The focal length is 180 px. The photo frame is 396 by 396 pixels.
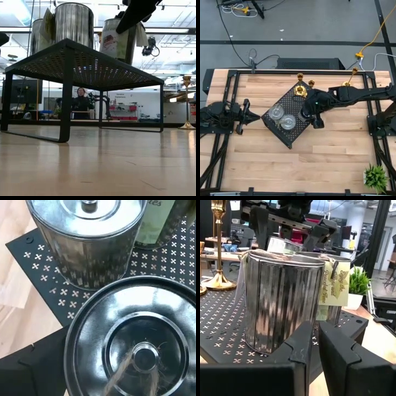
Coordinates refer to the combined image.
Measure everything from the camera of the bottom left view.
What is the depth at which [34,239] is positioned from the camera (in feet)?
0.672

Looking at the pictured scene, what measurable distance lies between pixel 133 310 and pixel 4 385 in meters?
0.059

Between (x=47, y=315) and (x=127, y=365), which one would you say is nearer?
(x=127, y=365)

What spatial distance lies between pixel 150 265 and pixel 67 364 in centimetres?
14.9

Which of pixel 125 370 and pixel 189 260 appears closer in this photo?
pixel 125 370

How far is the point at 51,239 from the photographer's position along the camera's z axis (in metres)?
0.117

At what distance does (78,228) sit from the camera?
0.347ft

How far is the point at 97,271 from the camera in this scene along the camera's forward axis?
0.144 m

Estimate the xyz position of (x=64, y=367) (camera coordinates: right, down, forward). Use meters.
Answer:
(-0.015, 0.032, 0.083)

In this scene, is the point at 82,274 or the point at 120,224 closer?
the point at 120,224

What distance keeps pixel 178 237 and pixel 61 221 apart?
15.9 cm

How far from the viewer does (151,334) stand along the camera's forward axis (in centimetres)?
8.4

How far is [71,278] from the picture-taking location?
17.3cm

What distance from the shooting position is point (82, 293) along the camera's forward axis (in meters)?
0.186

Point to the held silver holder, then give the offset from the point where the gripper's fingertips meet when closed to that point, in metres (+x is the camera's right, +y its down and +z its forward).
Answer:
[148, 347], offset (-0.003, 0.004, -0.025)

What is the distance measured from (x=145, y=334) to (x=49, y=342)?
0.145 feet

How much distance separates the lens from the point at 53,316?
0.319m

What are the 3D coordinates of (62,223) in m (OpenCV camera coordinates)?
(-0.020, -0.043, 0.106)
